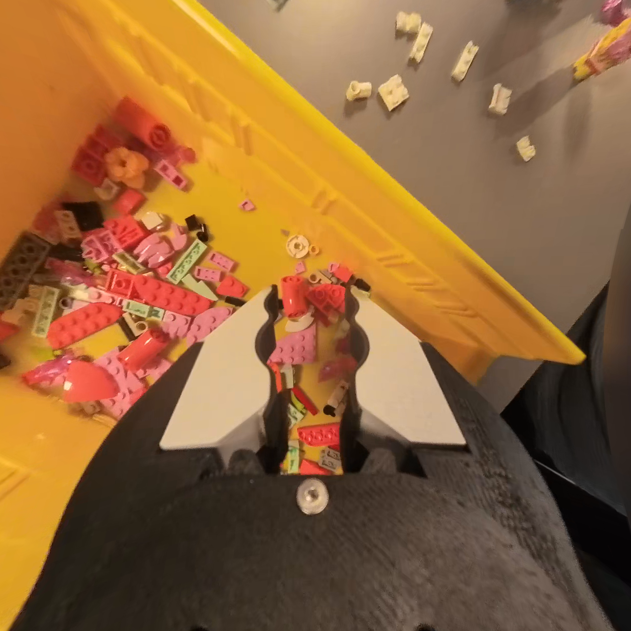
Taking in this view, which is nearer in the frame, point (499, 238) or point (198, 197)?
point (198, 197)

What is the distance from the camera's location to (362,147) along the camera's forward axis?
7.50 inches

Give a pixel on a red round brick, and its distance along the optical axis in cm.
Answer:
(292,295), 18.0 cm

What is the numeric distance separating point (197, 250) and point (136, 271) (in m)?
0.037

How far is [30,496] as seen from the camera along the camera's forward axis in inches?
5.03

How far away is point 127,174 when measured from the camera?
154mm

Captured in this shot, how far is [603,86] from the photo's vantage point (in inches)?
8.49

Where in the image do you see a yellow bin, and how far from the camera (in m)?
[341,171], 0.099 m

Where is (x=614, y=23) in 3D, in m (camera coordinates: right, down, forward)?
(0.235, -0.229, 0.208)

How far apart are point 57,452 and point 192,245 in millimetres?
141

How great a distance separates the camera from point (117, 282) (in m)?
0.169

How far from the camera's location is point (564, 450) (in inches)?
11.86

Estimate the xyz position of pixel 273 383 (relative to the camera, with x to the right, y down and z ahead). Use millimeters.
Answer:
(-12, 20, 78)

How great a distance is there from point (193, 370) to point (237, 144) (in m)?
0.110

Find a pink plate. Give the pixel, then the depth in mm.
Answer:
(297, 346), 194 mm

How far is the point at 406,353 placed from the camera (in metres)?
0.090

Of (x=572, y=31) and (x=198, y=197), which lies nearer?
(x=198, y=197)

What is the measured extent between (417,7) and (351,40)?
54 millimetres

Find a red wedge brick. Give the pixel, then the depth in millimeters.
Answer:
(326, 298), 188 millimeters

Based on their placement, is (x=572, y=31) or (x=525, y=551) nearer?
(x=525, y=551)

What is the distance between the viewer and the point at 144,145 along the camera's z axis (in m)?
0.163
